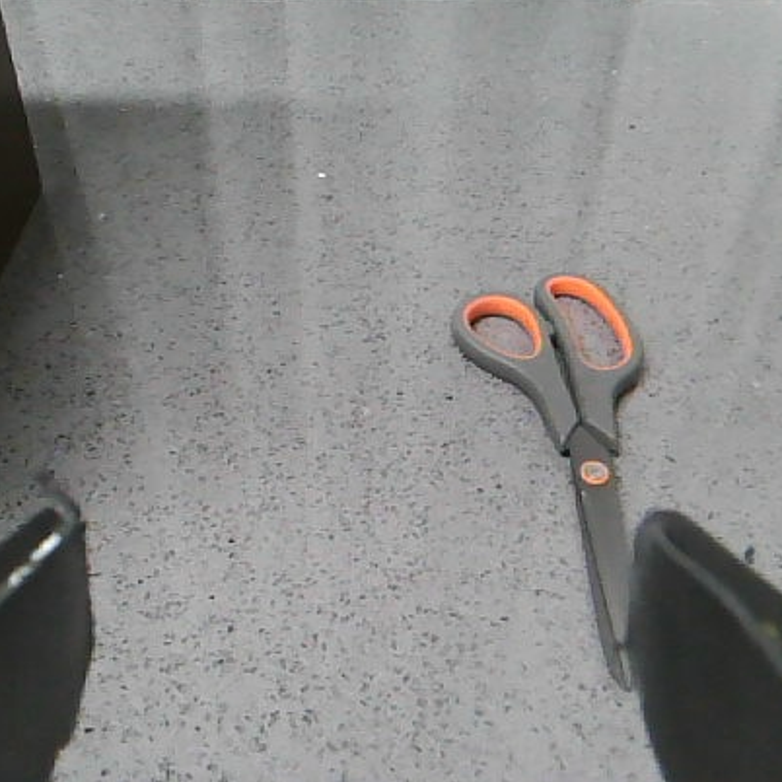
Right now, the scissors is 0.281 m from the gripper tips.
